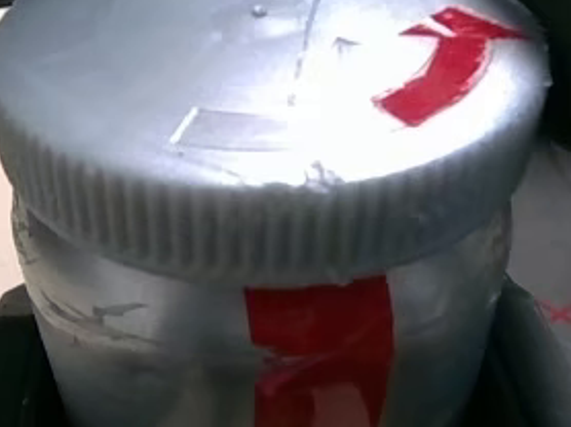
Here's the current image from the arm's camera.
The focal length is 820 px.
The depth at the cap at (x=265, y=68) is 0.081m.
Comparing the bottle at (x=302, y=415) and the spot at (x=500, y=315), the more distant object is the spot at (x=500, y=315).
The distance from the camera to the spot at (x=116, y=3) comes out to 0.090m.
